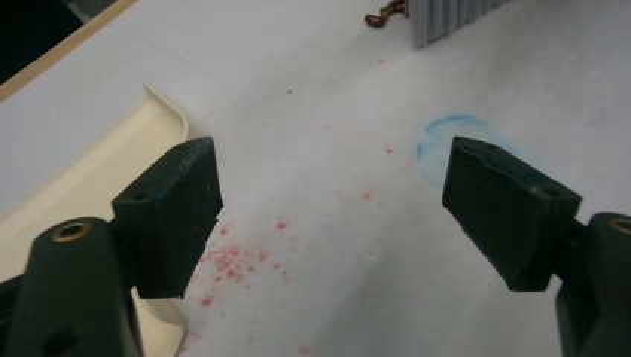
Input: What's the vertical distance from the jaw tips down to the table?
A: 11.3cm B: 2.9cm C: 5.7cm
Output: C: 5.7cm
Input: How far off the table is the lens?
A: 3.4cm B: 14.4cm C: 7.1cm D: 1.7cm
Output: B: 14.4cm
